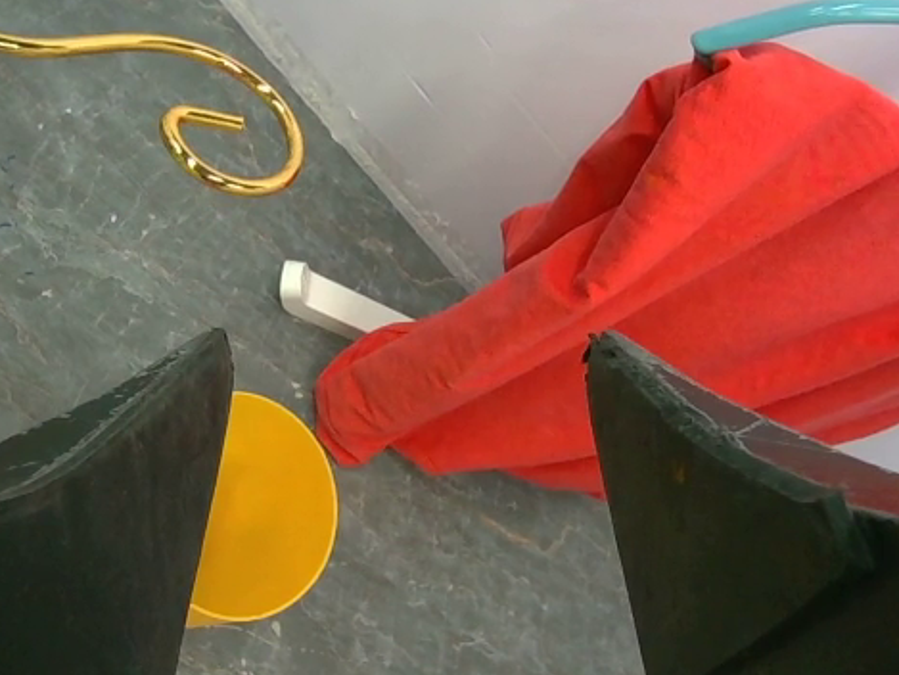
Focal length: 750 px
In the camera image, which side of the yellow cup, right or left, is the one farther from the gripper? Left
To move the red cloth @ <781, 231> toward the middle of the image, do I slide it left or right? Left
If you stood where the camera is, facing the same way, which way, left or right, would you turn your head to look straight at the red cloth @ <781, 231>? Right
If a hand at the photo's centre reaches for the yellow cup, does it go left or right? Left
